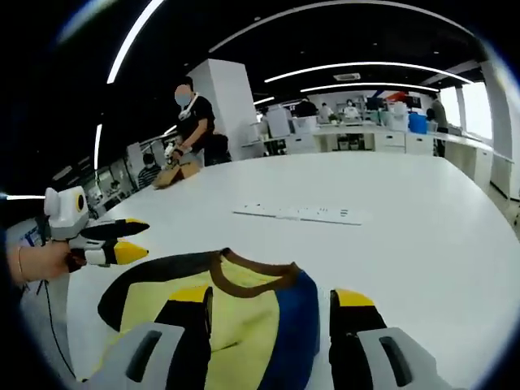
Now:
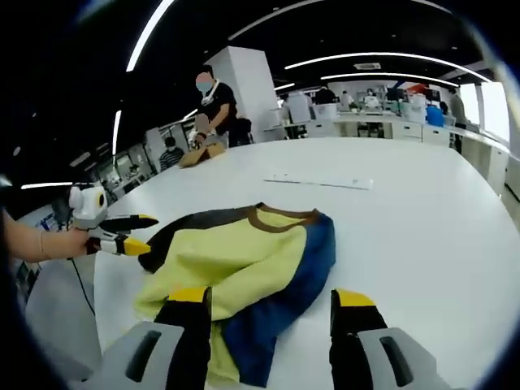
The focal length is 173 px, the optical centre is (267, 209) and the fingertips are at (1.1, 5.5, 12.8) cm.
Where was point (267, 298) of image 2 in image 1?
out of view
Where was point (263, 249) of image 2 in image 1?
[229, 325]
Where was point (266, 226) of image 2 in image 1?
[231, 285]
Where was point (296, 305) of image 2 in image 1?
out of view
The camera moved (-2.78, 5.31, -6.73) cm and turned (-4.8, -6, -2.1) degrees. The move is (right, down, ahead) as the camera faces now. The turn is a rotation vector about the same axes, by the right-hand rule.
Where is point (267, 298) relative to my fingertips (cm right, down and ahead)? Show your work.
In image 1: out of view, so can't triangulate
Depth ~ 14.6 cm
Right of the camera ~ 0.1 cm
Down from the camera ~ 8.3 cm
Offset = (right, down, depth) - fingertips = (0.1, 8.3, 14.6) - (1.1, 5.5, 12.8) = (-1.0, 2.8, 1.8) cm
Between the fingers? no
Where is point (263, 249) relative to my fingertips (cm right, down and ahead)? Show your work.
In image 1: (229, 325)
Lens distortion: too large to triangulate
Depth ~ 22.0 cm
Right of the camera ~ -0.4 cm
Down from the camera ~ 5.2 cm
Offset = (right, down, depth) - fingertips = (-0.4, 5.2, 22.0) - (1.1, 5.5, 12.8) = (-1.5, -0.3, 9.2) cm
Between the fingers? no
